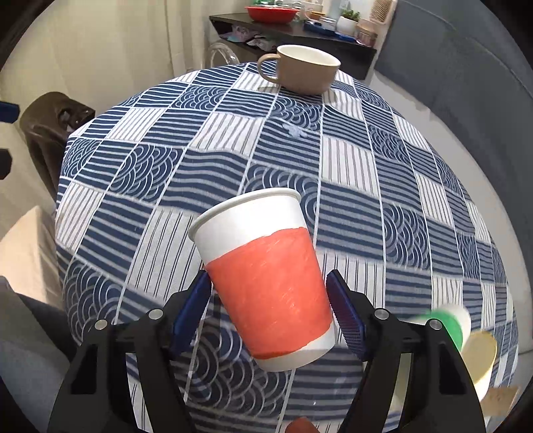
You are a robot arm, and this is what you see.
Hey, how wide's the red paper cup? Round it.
5 centimetres.

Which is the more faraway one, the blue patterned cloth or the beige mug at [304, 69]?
The beige mug.

